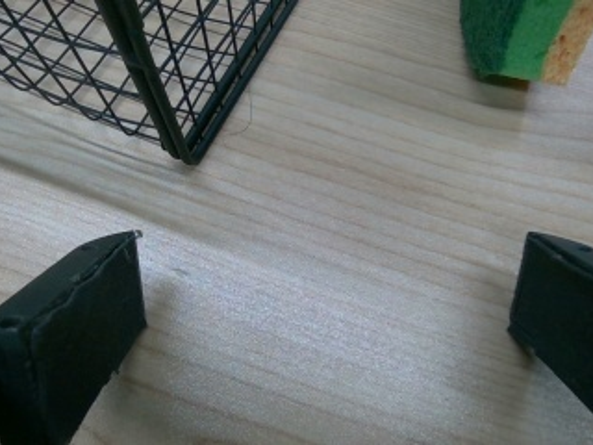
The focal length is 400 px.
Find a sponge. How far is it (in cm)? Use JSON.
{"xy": [525, 34], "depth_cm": 10.9}
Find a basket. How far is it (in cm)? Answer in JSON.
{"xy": [147, 63], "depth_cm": 8.1}
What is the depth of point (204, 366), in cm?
9.4
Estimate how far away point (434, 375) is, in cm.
9.3
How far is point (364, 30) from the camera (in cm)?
14.1
